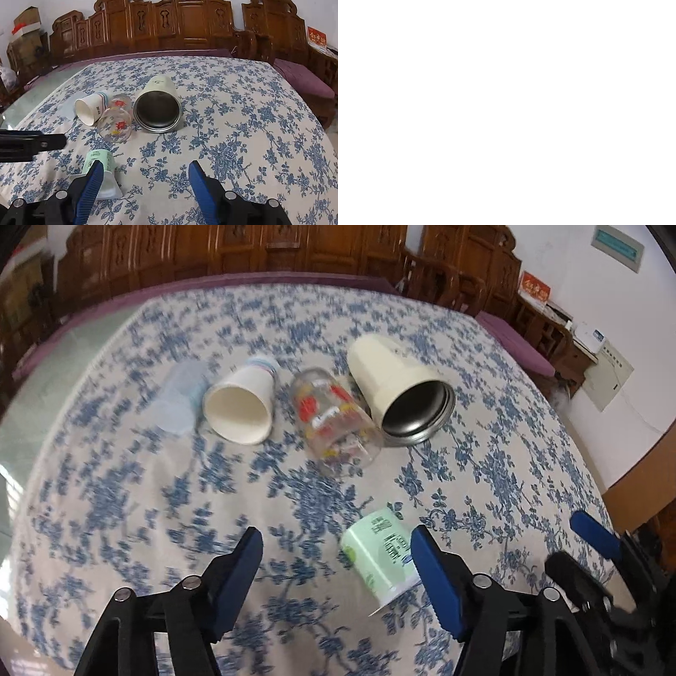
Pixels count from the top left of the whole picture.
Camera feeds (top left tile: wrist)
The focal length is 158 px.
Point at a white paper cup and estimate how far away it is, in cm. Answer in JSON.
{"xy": [90, 108], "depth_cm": 34.7}
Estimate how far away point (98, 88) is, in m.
0.56
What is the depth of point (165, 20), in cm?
117.7
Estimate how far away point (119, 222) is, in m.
0.19
